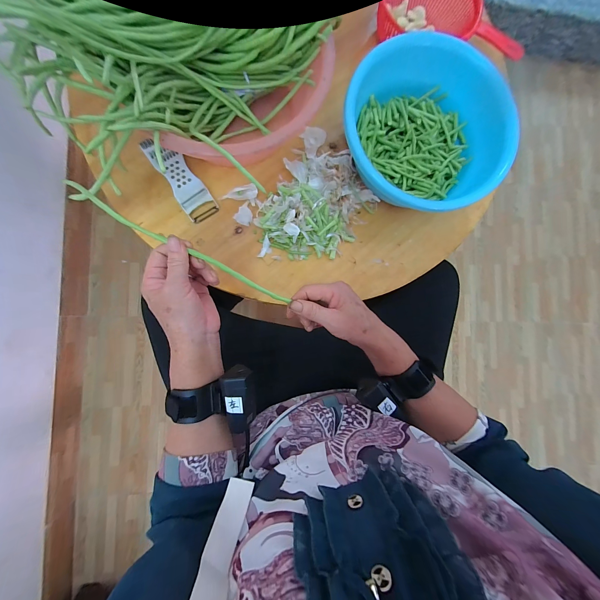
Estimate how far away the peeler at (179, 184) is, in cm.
45.5
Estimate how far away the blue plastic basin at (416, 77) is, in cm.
45.4
